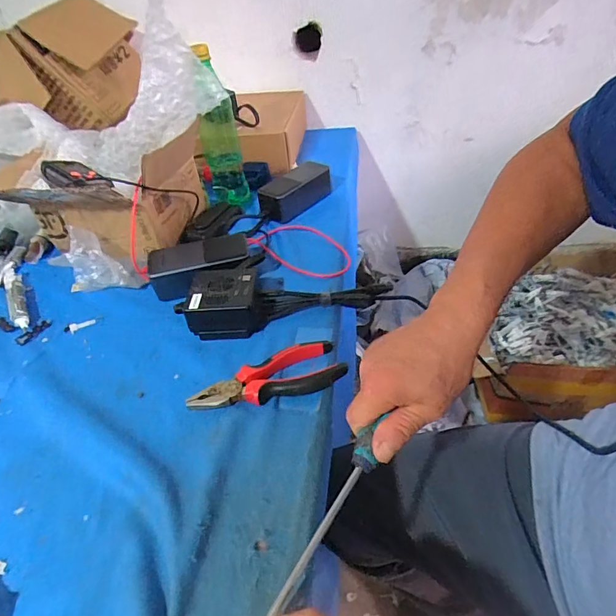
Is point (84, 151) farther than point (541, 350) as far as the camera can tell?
No

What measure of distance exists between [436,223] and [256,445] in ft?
2.993

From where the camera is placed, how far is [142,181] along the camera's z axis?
53.5 centimetres

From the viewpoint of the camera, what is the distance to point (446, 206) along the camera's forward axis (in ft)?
3.618

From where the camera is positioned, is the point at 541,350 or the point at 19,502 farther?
the point at 541,350

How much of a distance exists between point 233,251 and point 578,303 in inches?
33.14

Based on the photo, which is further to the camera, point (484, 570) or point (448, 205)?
point (448, 205)

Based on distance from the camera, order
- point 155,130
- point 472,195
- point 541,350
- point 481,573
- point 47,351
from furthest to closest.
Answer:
point 472,195 > point 541,350 > point 155,130 > point 47,351 > point 481,573

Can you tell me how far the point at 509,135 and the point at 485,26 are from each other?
24.2 cm

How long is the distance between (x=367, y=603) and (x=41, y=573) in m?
0.692

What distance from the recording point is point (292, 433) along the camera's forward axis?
39.1 cm

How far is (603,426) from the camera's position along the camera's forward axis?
418 millimetres

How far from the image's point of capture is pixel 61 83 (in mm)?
690

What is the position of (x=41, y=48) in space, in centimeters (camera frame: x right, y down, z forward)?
(-42.6, -41.4, 67.1)

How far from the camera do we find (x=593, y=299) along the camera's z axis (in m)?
0.977

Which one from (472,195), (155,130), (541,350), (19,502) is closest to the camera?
(19,502)

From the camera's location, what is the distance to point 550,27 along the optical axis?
2.635ft

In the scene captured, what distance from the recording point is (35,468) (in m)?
0.390

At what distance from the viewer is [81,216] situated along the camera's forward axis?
1.946ft

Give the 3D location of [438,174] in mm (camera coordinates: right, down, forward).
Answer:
(324, -331, 1043)

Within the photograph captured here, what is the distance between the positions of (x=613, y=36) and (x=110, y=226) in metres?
0.979

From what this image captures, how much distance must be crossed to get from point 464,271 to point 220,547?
11.38 inches

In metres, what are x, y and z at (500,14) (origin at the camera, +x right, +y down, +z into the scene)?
(0.364, -0.555, 0.797)
